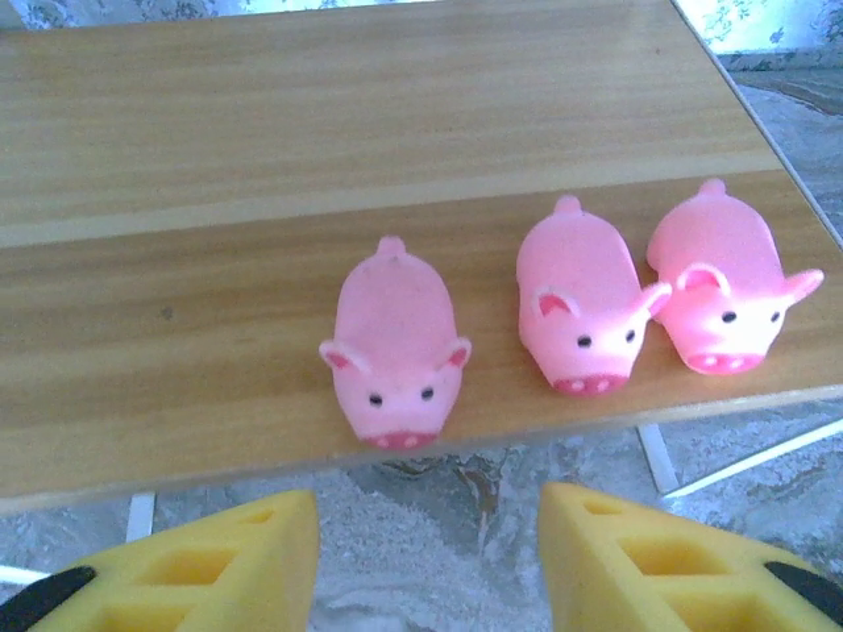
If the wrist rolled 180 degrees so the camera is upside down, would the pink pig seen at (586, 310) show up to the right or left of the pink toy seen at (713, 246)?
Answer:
right
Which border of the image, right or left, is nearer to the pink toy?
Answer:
right
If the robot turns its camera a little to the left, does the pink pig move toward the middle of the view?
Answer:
no
